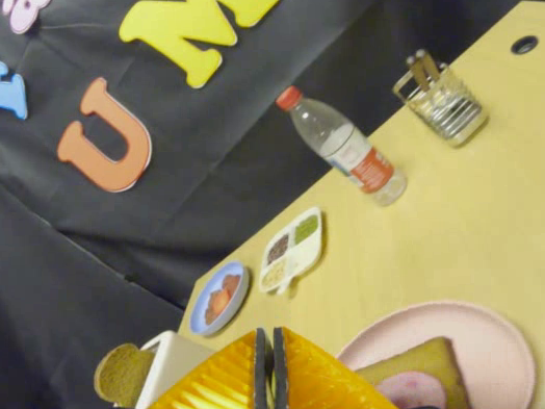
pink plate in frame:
yes
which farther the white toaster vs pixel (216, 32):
pixel (216, 32)
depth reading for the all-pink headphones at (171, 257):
not in frame
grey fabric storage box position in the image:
not in the image
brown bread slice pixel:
(425, 368)
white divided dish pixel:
(291, 248)
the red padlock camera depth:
not in view
